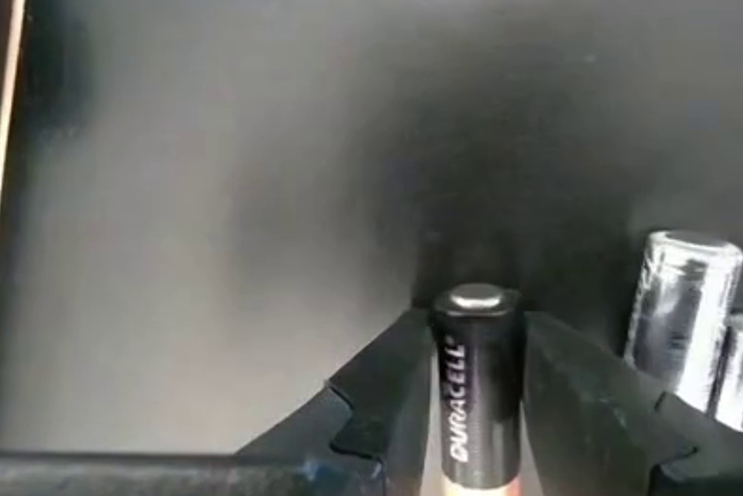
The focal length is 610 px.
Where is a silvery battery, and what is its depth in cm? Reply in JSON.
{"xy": [691, 259], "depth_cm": 9.0}
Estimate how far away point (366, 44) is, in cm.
9.3
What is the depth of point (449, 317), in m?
0.090
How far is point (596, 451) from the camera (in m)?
0.071
